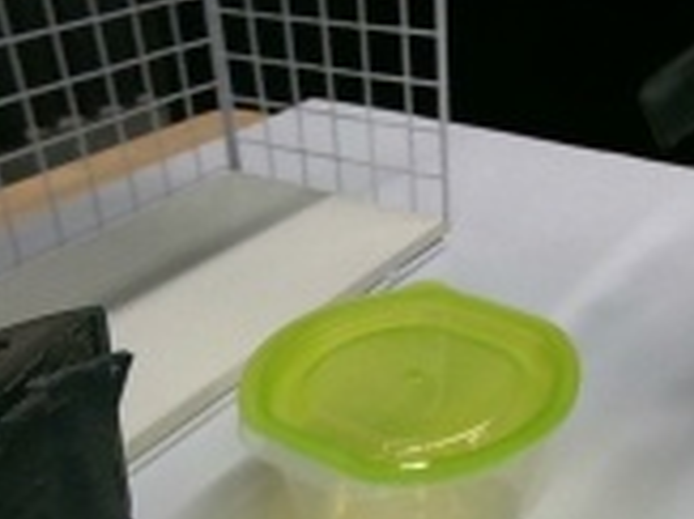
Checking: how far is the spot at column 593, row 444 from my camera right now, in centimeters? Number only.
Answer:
35
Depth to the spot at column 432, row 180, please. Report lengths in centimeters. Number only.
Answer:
59
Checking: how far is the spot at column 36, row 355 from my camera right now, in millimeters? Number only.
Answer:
80
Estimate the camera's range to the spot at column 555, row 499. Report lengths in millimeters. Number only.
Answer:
321
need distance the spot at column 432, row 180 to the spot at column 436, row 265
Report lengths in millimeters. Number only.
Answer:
112
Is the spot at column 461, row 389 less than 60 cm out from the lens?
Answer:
yes
